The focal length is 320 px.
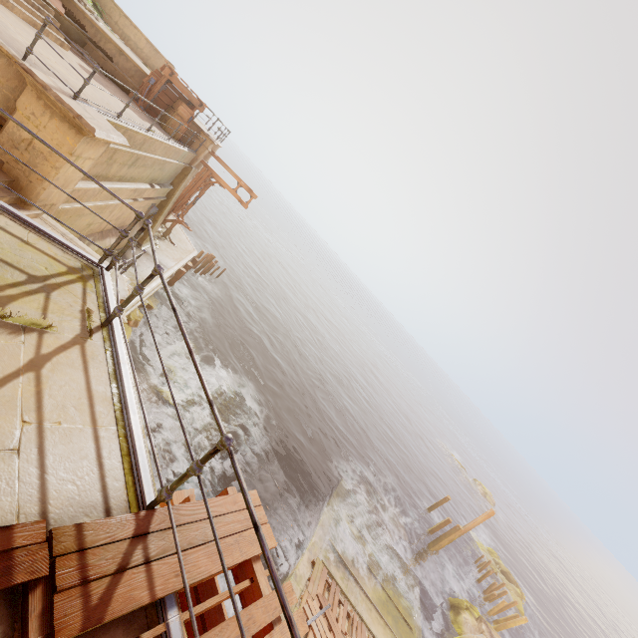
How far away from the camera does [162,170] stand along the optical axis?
1448 cm

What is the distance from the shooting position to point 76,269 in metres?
4.09

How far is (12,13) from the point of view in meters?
8.55

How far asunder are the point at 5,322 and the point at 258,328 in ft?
90.8

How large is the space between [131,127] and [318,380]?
27.1 m

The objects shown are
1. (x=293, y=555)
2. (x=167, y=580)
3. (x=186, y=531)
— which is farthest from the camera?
(x=293, y=555)

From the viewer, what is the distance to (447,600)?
66.0ft

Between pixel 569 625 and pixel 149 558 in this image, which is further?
pixel 569 625

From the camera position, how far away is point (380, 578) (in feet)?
52.6

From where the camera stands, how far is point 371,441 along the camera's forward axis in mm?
32312

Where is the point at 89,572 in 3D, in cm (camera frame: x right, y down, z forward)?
(-144, 159, 200)

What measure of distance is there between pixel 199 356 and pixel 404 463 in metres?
27.3

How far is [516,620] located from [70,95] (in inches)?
1330

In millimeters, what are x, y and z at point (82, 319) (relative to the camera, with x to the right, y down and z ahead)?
(-2657, 6, 3580)

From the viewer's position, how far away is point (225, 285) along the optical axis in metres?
31.8

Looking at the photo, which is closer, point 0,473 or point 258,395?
point 0,473

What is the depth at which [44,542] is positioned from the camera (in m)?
1.97

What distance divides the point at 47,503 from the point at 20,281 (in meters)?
2.35

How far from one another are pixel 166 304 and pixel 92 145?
14766 mm

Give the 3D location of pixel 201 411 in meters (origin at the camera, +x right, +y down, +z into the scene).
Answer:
(-5.54, 4.36, 15.09)

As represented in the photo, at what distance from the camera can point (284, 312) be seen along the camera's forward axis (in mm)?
41656

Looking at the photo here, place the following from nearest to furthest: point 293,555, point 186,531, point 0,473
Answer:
point 0,473, point 186,531, point 293,555

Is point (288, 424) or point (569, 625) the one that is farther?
point (569, 625)
